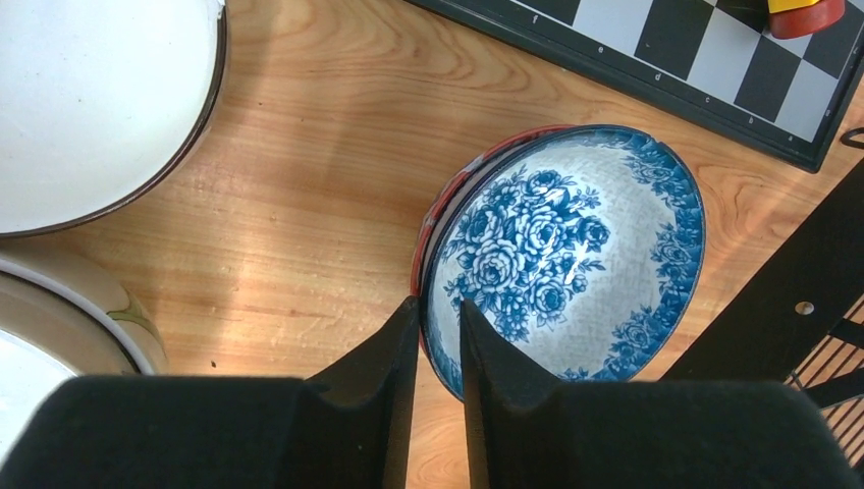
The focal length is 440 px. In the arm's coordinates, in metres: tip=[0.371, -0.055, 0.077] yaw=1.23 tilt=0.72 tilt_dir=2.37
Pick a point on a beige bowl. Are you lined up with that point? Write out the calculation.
Beige bowl: at (61, 306)
Where the gripper would land, going straight down: (392, 255)
Gap right in the picture ≈ -0.105 m
Gap up in the picture ≈ 0.009 m, after correcting for the viewing angle (in raw pixels, the point is below the landing spot)
Picture right, in the arm's axes = (cos(yaw), sin(yaw)) = (cos(1.23), sin(1.23)) = (0.334, 0.942)
Picture up, in the arm's axes = (-sin(yaw), cos(yaw)) = (-0.942, 0.334)
Move = gap right × picture right + gap up × picture up = -0.105 × (0.334, 0.942) + 0.009 × (-0.942, 0.334) = (-0.044, -0.096) m
New position = tip + move = (0.371, -0.055) + (-0.044, -0.096) = (0.327, -0.151) m
Distance to move = √((-0.044)² + (-0.096)²) = 0.106 m
Lined up (within 0.02 m)? 0.106 ≥ 0.02, so no
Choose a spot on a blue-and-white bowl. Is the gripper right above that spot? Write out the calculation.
Blue-and-white bowl: at (571, 255)
Where the gripper would land, going straight down: (392, 255)
Gap right in the picture ≈ 0.071 m
Gap up in the picture ≈ 0.006 m
Picture right, in the arm's axes = (cos(yaw), sin(yaw)) = (cos(1.23), sin(1.23)) = (0.334, 0.942)
Picture up, in the arm's axes = (-sin(yaw), cos(yaw)) = (-0.942, 0.334)
Move = gap right × picture right + gap up × picture up = 0.071 × (0.334, 0.942) + 0.006 × (-0.942, 0.334) = (0.018, 0.069) m
New position = tip + move = (0.371, -0.055) + (0.018, 0.069) = (0.389, 0.014) m
Distance to move = √(0.018² + 0.069²) = 0.071 m
Lined up (within 0.02 m)? 0.071 ≥ 0.02, so no
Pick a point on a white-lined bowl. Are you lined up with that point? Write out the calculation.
White-lined bowl: at (92, 102)
Where the gripper would land, going straight down: (392, 255)
Gap right in the picture ≈ -0.109 m
Gap up in the picture ≈ 0.065 m
Picture right, in the arm's axes = (cos(yaw), sin(yaw)) = (cos(1.23), sin(1.23)) = (0.334, 0.942)
Picture up, in the arm's axes = (-sin(yaw), cos(yaw)) = (-0.942, 0.334)
Move = gap right × picture right + gap up × picture up = -0.109 × (0.334, 0.942) + 0.065 × (-0.942, 0.334) = (-0.098, -0.081) m
New position = tip + move = (0.371, -0.055) + (-0.098, -0.081) = (0.273, -0.136) m
Distance to move = √((-0.098)² + (-0.081)²) = 0.127 m
Lined up (within 0.02 m)? 0.127 ≥ 0.02, so no
